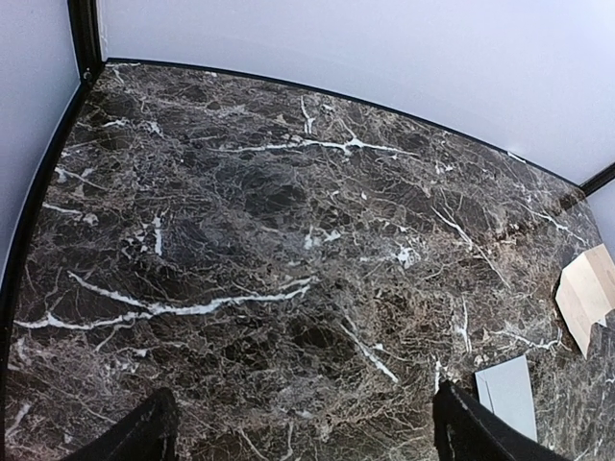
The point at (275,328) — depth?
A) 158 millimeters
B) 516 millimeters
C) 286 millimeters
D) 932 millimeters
C
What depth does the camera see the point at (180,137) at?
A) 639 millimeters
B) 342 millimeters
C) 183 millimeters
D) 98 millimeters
B
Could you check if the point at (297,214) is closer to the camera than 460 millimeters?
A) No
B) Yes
B
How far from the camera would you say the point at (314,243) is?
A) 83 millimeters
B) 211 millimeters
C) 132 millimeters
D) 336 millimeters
D
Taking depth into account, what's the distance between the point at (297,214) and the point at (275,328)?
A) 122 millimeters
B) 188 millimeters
A
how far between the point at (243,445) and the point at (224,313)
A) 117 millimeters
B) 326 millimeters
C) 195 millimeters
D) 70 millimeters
A
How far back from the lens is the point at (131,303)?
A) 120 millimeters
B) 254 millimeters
B
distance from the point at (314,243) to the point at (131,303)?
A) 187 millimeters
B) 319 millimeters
A
